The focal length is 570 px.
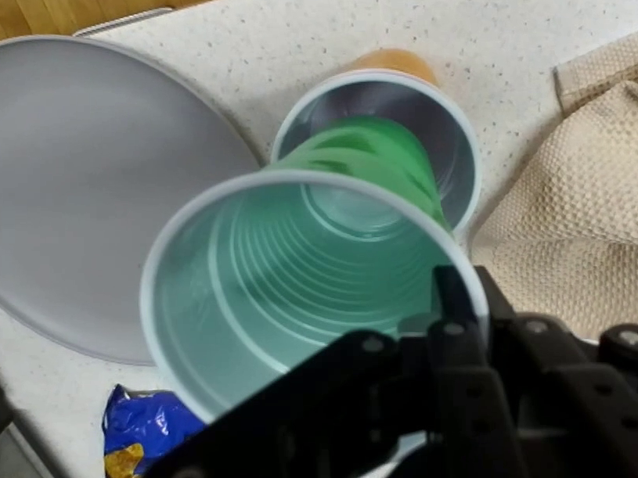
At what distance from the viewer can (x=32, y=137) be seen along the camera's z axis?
39.9 cm

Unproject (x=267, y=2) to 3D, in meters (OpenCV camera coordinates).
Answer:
(-0.029, -0.137, 0.338)

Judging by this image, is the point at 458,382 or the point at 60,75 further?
the point at 60,75

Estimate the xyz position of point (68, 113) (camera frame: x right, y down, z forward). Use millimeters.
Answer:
(-162, -82, 386)

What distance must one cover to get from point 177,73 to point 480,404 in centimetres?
32.7

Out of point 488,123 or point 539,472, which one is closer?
point 539,472

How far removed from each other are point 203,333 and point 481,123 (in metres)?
0.248

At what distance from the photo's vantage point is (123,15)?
3.586 ft

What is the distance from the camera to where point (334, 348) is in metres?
0.120

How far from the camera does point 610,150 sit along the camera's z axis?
12.63 inches

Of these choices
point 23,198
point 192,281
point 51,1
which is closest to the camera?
point 192,281

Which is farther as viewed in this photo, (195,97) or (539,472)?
(195,97)

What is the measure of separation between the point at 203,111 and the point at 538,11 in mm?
209

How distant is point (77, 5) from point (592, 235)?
107.2 cm

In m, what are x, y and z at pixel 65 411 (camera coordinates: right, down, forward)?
(-0.239, 0.164, 0.558)

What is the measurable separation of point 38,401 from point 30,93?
1.027ft

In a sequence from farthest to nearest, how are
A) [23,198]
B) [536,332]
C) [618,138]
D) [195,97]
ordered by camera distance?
[23,198] → [195,97] → [618,138] → [536,332]

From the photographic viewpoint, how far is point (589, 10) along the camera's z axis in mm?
309

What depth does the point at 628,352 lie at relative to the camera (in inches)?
4.39

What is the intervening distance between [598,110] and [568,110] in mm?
21

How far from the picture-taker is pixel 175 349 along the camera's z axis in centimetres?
15.9

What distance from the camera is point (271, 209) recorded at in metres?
0.217

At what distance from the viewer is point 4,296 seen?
1.537 feet
